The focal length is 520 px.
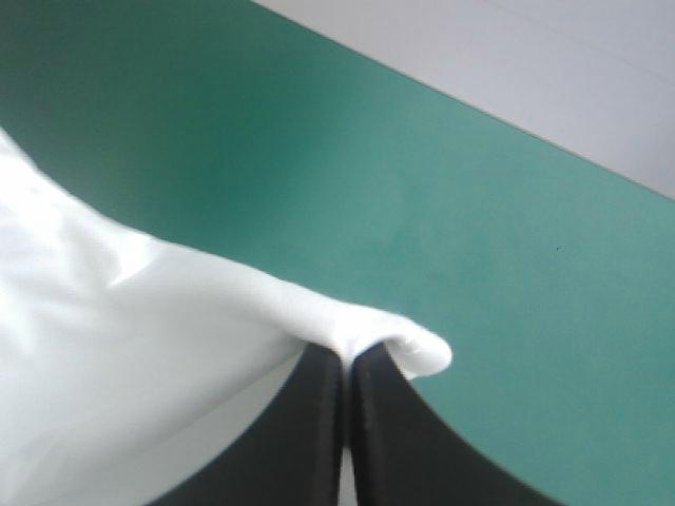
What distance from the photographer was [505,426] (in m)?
0.425

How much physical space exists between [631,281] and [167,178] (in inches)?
18.82

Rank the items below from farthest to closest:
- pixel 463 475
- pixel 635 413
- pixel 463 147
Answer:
pixel 463 147 > pixel 635 413 > pixel 463 475

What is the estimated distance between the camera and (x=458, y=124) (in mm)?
634

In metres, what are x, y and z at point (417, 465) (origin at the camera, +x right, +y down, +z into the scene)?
(0.010, 0.030, 0.067)

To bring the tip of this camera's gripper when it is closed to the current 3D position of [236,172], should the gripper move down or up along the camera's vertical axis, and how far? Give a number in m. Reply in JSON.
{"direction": "up", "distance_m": 0.089}

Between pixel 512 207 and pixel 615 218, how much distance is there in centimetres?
12.3

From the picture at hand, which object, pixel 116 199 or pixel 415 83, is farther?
pixel 415 83

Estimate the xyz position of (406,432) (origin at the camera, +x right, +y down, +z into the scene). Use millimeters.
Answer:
(10, 30, 76)

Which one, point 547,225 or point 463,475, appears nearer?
point 463,475

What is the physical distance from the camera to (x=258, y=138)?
0.560 meters

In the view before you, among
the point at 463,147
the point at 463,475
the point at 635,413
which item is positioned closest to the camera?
the point at 463,475

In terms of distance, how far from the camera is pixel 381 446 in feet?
0.240

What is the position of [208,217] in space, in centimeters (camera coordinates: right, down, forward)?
(-12.0, -1.0, 48.9)

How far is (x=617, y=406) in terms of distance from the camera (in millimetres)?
454

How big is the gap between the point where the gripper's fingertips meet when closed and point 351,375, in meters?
0.021

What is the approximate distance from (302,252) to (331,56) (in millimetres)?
303

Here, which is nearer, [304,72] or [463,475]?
[463,475]

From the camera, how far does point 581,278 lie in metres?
0.528

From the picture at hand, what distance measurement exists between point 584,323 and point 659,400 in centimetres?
8.7

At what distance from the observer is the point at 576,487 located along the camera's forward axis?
16.00 inches

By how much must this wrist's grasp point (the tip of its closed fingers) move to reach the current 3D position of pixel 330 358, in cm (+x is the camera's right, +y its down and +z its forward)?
(-0.2, -0.7, -2.2)

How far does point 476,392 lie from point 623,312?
0.190 metres

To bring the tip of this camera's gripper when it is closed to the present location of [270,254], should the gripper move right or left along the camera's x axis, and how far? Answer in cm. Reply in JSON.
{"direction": "left", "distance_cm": 6.2}

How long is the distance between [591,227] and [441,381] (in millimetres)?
267

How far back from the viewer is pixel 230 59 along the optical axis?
2.046 ft

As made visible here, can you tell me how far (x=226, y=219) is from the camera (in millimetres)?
492
